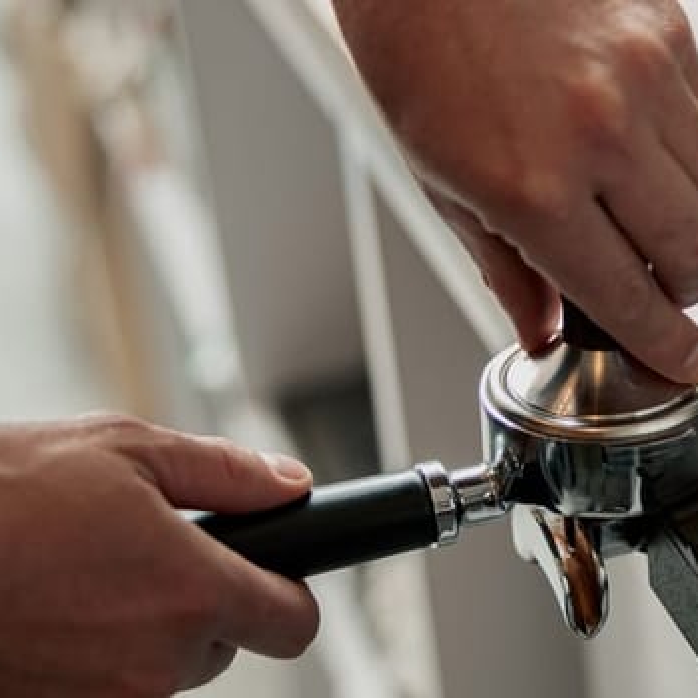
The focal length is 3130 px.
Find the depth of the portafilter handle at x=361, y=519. 89.6cm
